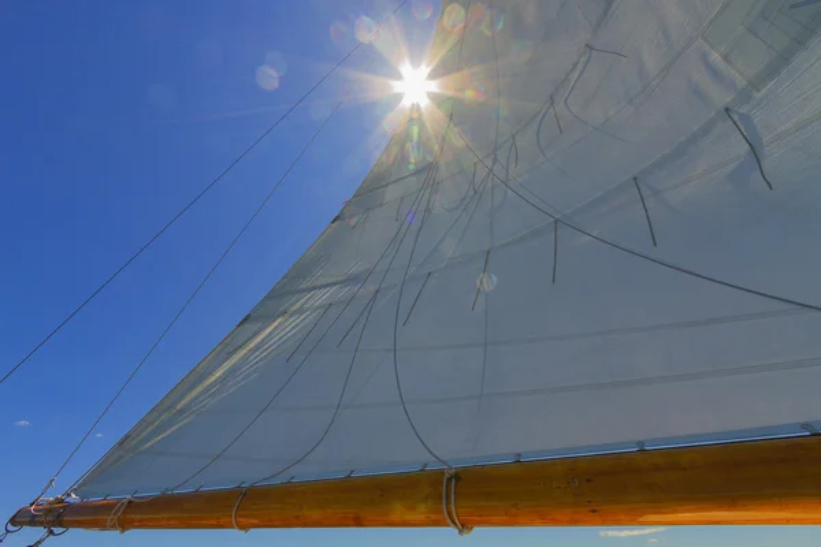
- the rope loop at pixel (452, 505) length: 0.25 meters
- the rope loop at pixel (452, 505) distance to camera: 1.83 meters
